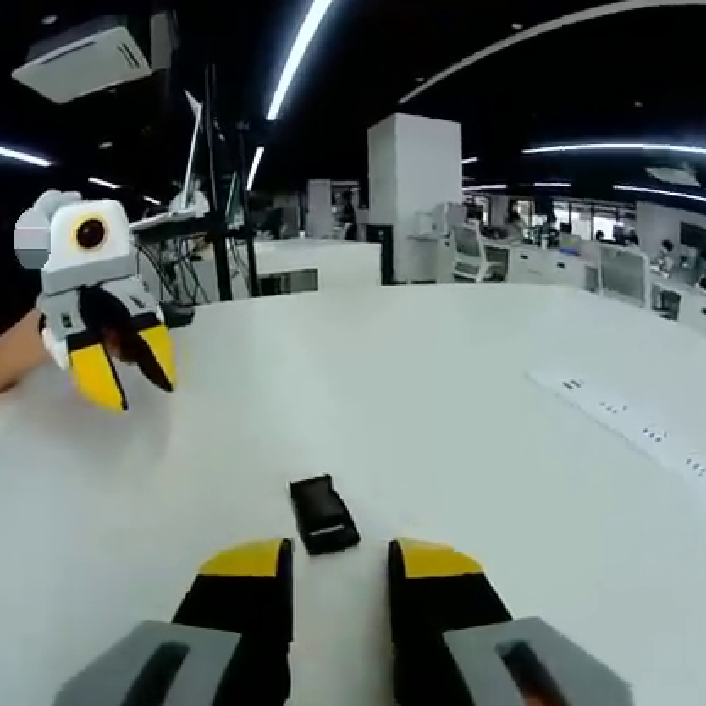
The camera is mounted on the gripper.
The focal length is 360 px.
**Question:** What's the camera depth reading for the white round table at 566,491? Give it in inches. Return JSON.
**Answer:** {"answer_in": 6.1}

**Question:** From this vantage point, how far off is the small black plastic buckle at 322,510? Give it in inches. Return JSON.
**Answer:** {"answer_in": 5.5}

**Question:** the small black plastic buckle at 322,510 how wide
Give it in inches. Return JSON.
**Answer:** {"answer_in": 0.8}

